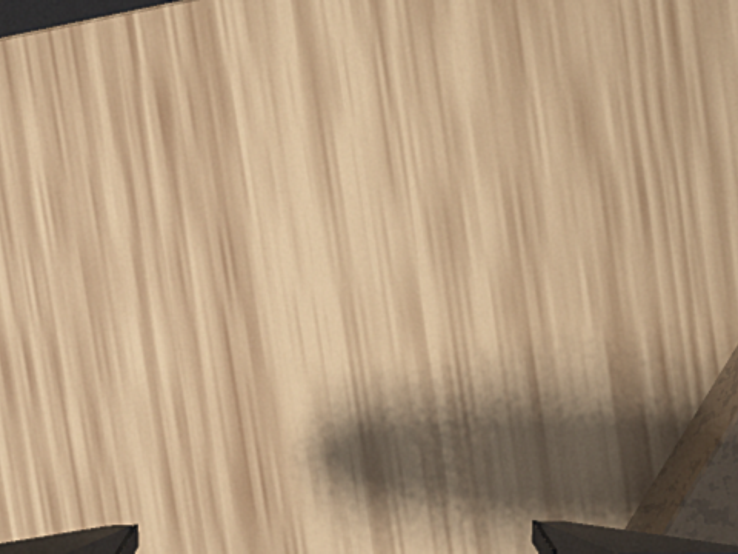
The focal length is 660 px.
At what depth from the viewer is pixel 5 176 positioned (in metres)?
0.23

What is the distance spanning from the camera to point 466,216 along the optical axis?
0.731ft

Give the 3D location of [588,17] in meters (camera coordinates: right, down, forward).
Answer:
(0.070, -0.084, 0.217)

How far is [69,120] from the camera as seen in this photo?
0.754 feet

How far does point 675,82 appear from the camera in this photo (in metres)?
0.22

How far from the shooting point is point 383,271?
0.23 m

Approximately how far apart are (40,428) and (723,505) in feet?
0.75

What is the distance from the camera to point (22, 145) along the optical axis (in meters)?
0.23

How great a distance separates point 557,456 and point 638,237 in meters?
0.08

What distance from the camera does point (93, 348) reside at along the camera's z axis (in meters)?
0.23

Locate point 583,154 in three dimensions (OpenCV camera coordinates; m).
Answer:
(0.070, -0.040, 0.219)

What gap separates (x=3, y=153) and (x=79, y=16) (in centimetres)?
61.0

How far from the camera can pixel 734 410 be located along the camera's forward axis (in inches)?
7.94

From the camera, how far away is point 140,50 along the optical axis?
0.23m

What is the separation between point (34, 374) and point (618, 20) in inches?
9.29

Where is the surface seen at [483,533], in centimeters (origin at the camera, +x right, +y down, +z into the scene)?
(3.9, 8.8, 22.8)

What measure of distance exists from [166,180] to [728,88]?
0.19m
